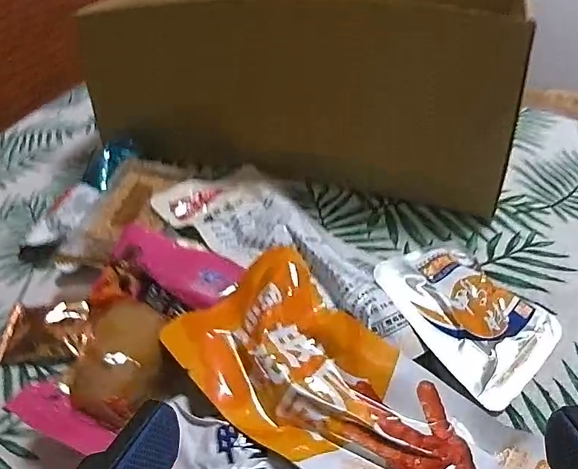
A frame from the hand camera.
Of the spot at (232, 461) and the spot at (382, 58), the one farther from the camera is the spot at (382, 58).
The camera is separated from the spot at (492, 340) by 183 millimetres.
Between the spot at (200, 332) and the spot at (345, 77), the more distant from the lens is the spot at (345, 77).
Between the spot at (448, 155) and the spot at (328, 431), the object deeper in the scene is the spot at (448, 155).
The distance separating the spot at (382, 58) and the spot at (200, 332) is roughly 160 millimetres.
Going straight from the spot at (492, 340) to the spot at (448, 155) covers 109 millimetres.
